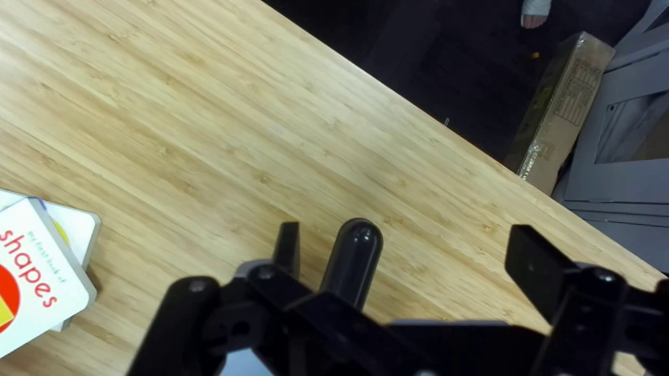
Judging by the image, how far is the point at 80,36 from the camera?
30.8cm

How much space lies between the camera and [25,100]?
0.301 metres

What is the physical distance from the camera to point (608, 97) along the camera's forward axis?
1291 millimetres

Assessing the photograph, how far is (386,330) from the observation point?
0.085 metres

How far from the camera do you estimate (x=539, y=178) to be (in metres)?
1.299

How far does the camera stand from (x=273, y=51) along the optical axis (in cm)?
33.2

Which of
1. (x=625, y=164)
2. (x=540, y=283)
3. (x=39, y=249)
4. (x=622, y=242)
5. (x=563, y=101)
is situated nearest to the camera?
(x=540, y=283)

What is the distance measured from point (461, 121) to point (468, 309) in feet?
3.805

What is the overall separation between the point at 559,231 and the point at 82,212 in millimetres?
416

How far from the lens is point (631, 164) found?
3.760 ft

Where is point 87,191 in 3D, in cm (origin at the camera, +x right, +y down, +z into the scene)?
(-19.7, 0.2, 30.6)

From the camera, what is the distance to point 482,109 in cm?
141.3

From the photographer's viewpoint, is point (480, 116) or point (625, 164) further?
point (480, 116)

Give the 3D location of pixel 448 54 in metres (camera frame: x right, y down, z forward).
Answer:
(0.412, -0.489, 1.386)

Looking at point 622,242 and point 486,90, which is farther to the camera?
point 486,90

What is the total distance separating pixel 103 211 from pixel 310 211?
0.544 ft

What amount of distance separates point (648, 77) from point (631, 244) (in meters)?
0.523

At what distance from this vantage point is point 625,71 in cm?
126.0

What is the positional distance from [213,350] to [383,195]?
252mm

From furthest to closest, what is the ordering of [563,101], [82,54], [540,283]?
[563,101], [82,54], [540,283]

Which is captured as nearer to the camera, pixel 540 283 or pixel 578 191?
pixel 540 283

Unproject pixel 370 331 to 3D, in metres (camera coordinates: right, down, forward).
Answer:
(0.008, 0.031, 0.084)

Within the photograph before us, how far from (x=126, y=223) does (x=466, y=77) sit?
52.81 inches
